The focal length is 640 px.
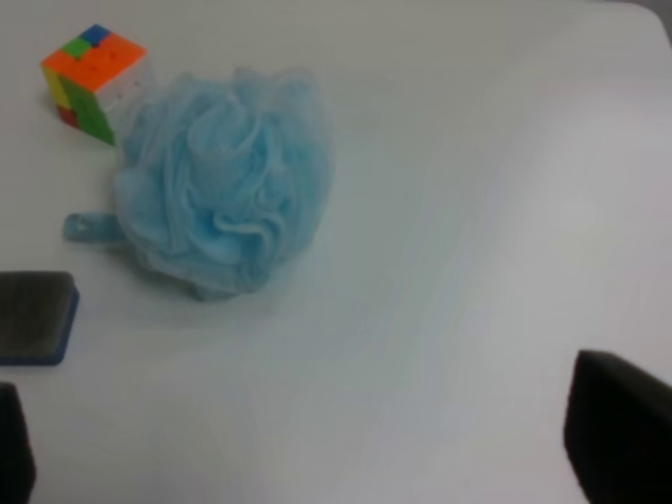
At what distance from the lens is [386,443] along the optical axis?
0.363 meters

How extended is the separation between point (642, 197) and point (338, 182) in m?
0.218

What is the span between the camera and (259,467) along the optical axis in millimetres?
354

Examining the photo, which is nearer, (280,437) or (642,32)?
(280,437)

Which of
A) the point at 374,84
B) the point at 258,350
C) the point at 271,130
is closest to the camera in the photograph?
the point at 271,130

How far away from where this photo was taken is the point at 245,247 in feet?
1.211

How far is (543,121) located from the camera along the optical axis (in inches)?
19.93

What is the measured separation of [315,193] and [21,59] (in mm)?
319

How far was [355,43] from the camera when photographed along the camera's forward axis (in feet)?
1.806

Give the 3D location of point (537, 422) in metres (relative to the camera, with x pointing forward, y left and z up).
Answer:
(0.372, -0.112, -0.090)

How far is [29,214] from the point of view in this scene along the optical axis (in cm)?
44.2

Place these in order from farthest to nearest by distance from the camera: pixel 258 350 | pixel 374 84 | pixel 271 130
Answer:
pixel 374 84, pixel 258 350, pixel 271 130

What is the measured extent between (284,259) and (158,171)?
8.7 centimetres

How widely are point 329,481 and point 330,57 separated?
1.139 ft

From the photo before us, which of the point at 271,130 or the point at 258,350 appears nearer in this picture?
the point at 271,130

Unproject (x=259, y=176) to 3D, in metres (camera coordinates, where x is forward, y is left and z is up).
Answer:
(0.340, 0.044, 0.047)

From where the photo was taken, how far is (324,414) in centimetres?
37.1

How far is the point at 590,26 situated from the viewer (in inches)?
22.52

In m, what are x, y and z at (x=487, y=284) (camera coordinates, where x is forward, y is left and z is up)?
(0.423, -0.095, -0.012)

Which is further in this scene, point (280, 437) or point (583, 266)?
point (583, 266)

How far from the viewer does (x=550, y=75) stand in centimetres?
53.6

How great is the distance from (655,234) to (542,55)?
19.2 centimetres

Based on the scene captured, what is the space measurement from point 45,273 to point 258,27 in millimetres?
286
